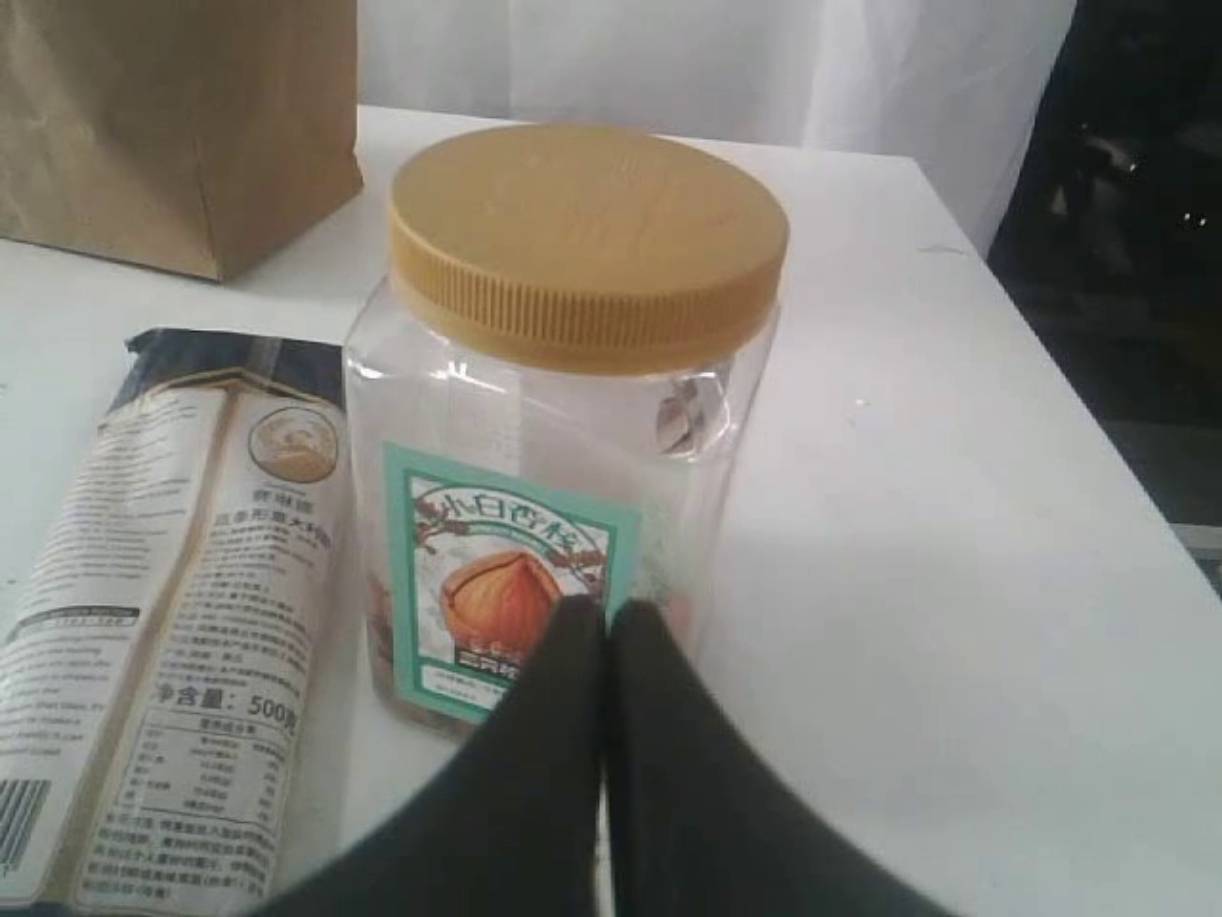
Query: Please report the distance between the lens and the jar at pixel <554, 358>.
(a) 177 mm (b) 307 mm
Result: a
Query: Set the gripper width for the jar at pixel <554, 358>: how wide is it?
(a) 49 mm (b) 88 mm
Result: b
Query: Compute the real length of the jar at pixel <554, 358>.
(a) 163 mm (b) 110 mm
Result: a
